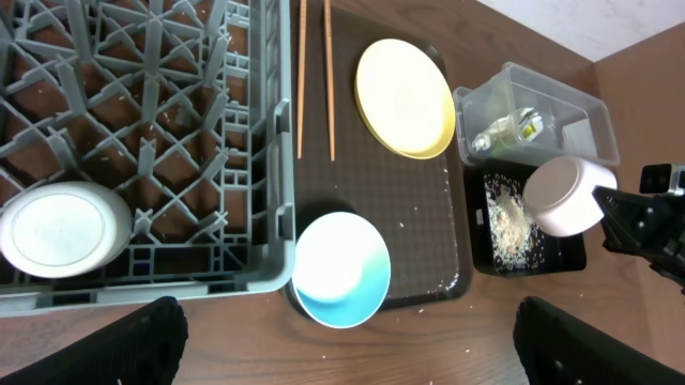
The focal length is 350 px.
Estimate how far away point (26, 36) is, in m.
0.292
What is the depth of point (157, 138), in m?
0.333
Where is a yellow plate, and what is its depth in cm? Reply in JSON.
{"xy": [405, 103], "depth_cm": 52.0}
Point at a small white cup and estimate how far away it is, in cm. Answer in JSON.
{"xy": [67, 220], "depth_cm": 21.0}
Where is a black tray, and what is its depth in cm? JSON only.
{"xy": [398, 190], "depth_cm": 48.5}
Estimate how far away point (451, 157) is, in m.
0.555
